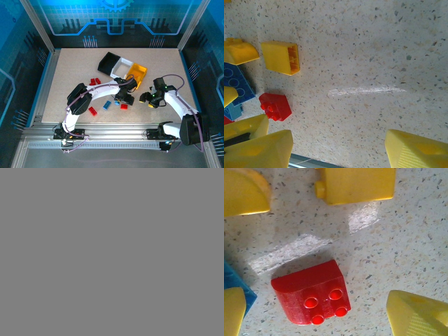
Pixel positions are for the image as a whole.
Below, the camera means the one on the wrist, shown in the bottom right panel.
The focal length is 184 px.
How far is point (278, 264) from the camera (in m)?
0.125
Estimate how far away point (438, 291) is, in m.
0.162
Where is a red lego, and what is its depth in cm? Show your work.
Pixel: (312, 292)
Edges: (282, 306), (345, 285)
Size in pixels = sqrt((345 - 282)^2 + (306 - 285)^2) = 66 px
Physical size ≈ 4.4 cm
Distance = focal length * physical size / size in pixels = 184 * 4.4 / 66 = 12.3 cm
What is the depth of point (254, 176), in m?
0.082
